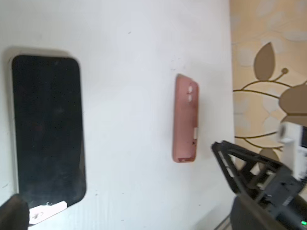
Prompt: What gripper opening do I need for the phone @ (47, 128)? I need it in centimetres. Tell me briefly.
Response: 6.8 centimeters or so.

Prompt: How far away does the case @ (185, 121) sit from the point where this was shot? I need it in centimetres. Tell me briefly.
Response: Roughly 41.1 centimeters from the viewpoint.

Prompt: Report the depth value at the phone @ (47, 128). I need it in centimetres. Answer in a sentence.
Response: I'd estimate 20.8 centimeters.

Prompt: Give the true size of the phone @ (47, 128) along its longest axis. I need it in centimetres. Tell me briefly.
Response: Approximately 15.2 centimeters.

